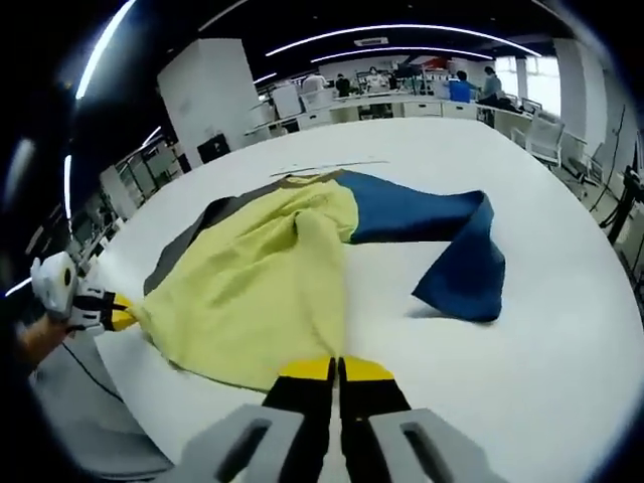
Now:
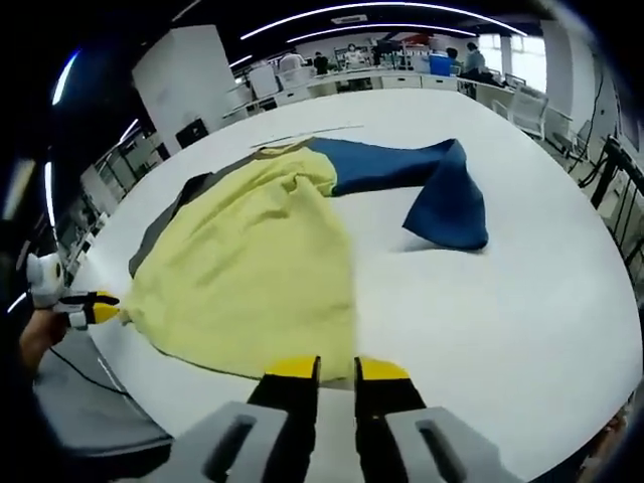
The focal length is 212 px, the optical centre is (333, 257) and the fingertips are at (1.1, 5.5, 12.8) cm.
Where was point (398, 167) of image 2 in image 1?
[422, 219]
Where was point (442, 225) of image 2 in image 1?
[455, 294]
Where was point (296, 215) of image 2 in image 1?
[311, 254]
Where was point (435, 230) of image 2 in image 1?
[447, 300]
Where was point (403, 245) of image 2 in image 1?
[412, 311]
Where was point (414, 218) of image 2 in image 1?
[426, 286]
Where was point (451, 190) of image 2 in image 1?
[470, 257]
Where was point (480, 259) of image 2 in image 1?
[490, 331]
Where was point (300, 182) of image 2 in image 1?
[321, 220]
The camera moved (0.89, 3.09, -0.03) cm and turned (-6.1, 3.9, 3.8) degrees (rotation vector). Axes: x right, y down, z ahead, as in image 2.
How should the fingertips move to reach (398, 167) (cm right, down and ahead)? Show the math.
Match in image 1: (422, 219)
Lens distortion: too large to triangulate
Depth by eye: about 23.3 cm
Right of the camera: about 7.9 cm
Down from the camera: about -10.9 cm
Offset = (right, down, depth) - fingertips = (7.9, -10.9, 23.3) - (1.1, 5.5, 12.8) = (6.8, -16.4, 10.5) cm
Would the fingertips close on that exact spot? no
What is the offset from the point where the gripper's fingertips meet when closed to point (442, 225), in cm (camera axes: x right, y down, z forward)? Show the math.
Match in image 1: (455, 294)
Lens distortion: too large to triangulate
Depth by eye: about 16.9 cm
Right of the camera: about 9.6 cm
Down from the camera: about -2.8 cm
Offset = (right, down, depth) - fingertips = (9.6, -2.8, 16.9) - (1.1, 5.5, 12.8) = (8.5, -8.3, 4.1) cm
Would the fingertips close on that exact spot? no
